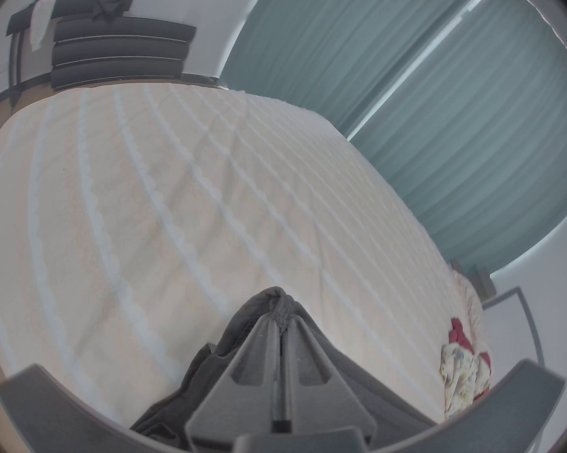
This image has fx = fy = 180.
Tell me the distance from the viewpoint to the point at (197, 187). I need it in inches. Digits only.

9.3

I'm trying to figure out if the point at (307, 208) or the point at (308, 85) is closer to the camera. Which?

point at (307, 208)

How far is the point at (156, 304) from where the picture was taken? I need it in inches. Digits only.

5.4

